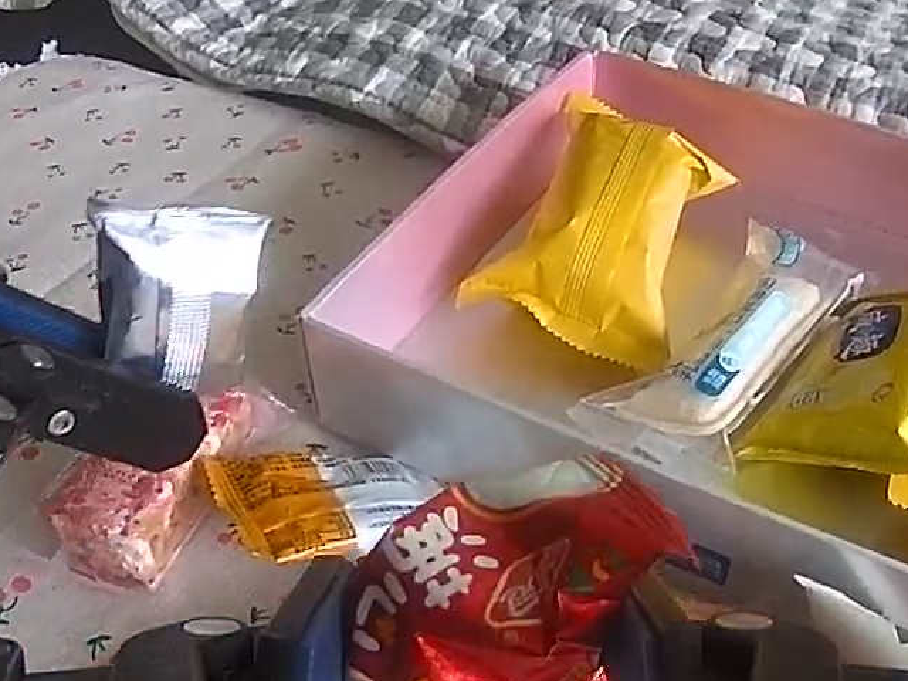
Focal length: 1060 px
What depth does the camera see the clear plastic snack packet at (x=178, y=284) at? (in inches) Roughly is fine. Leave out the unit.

8

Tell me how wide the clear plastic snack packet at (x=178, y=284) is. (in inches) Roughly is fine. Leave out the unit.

1

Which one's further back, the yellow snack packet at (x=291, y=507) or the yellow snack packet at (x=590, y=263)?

yellow snack packet at (x=590, y=263)

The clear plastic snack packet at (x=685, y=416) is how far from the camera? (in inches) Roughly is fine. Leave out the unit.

12

